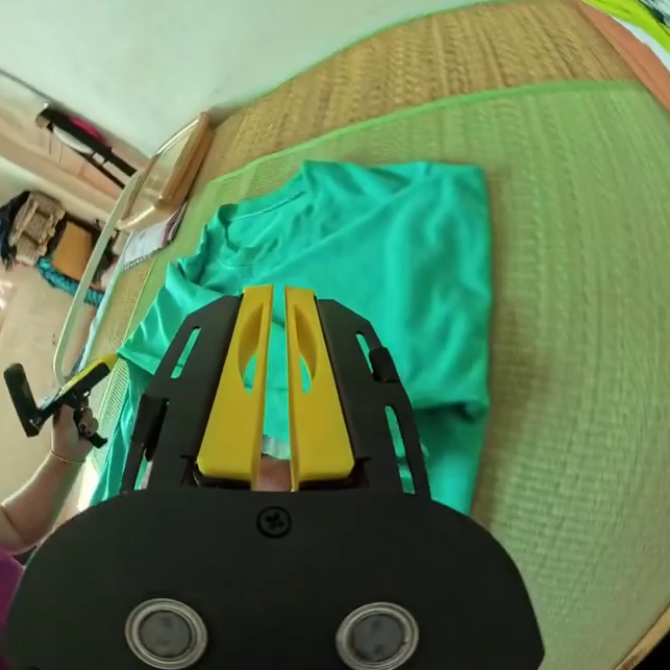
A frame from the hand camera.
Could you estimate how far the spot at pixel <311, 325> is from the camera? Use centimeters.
roughly 9.8 centimeters
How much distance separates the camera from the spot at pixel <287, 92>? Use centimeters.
roughly 47.9 centimeters
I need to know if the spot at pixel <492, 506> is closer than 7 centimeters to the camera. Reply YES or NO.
NO
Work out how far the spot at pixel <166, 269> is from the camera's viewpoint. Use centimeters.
roughly 54.5 centimeters
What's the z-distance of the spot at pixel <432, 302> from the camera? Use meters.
roughly 0.234 meters
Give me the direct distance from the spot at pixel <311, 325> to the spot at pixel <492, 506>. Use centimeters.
roughly 19.8 centimeters
